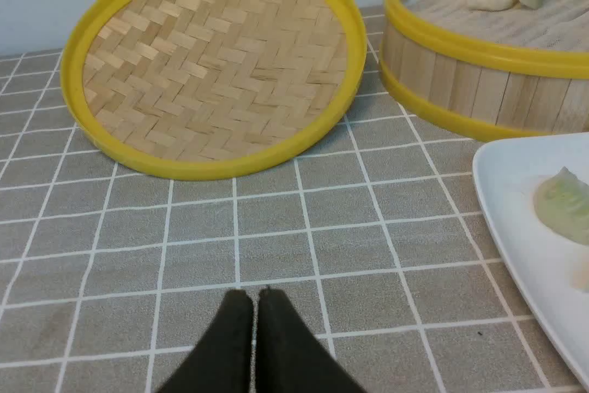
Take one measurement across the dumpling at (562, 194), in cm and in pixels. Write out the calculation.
Physical span ≈ 4.0 cm
Opposite edges: (562, 169), (562, 235)
Apparent span = 235 - 169 = 66 px
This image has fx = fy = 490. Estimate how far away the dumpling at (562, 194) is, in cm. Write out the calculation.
Distance from the camera = focal length × physical span / apparent span = 490 × 4.0 / 66 = 29.7 cm
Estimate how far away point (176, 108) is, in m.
0.422
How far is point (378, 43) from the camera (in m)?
0.500
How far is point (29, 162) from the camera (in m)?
0.411
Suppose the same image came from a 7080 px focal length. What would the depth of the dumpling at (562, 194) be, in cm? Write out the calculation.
Distance from the camera = focal length × physical span / apparent span = 7080 × 4.0 / 66 = 429.1 cm
